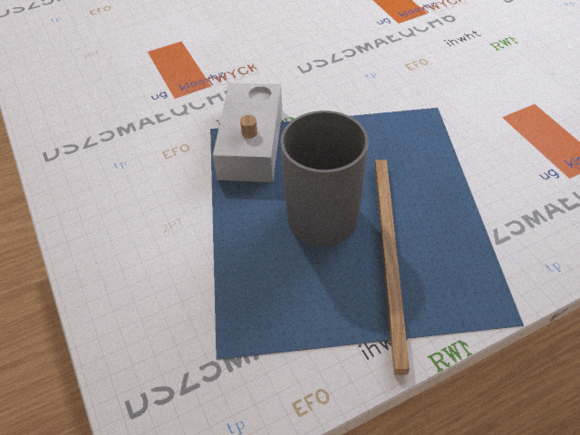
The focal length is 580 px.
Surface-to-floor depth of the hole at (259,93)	8 mm
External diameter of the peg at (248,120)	21 mm
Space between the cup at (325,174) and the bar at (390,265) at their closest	25 mm
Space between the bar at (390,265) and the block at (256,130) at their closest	131 mm
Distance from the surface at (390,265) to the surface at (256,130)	242 mm
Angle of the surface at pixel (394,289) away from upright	90°
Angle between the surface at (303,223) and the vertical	2°
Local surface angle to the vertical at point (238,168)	0°
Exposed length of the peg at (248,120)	21 mm
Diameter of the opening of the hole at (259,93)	31 mm
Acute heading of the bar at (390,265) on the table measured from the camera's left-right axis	89°
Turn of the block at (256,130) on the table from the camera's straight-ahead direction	7°
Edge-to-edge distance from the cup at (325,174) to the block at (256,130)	41 mm
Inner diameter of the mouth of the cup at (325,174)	86 mm
